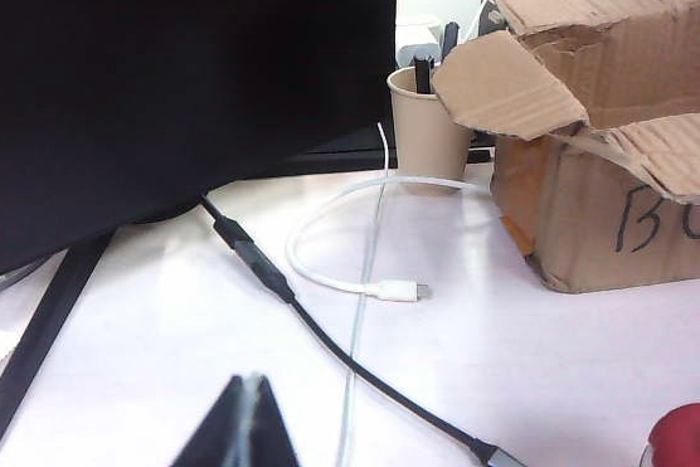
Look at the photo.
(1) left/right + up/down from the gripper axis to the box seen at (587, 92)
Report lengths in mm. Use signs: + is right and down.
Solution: (+197, +66)
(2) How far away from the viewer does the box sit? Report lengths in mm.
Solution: 392
